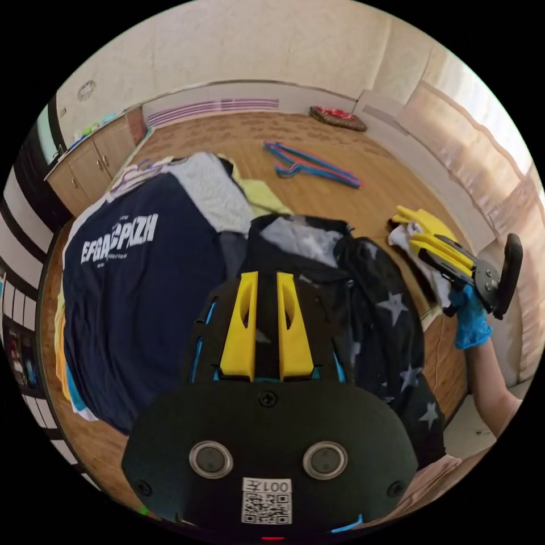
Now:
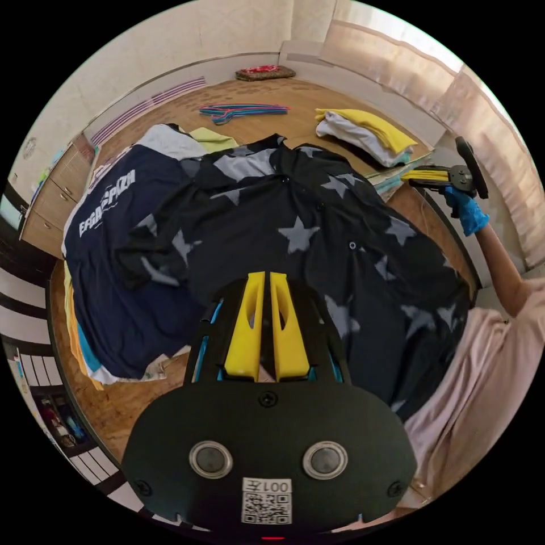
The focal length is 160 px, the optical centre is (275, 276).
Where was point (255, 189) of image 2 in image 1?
hidden
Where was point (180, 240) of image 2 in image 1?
hidden
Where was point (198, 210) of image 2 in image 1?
hidden
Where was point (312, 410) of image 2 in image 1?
on the gripper
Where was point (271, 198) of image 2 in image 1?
hidden
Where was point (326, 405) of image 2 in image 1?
on the gripper
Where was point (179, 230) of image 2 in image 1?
hidden
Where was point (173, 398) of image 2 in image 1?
on the gripper
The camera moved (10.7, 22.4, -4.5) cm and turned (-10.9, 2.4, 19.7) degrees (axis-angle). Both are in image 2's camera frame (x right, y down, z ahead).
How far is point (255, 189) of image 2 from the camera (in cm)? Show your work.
Match in image 1: hidden, so can't triangulate
Estimated depth ≈ 29.7 cm
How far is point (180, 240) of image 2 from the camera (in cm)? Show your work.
Match in image 1: hidden, so can't triangulate
Estimated depth ≈ 25.2 cm
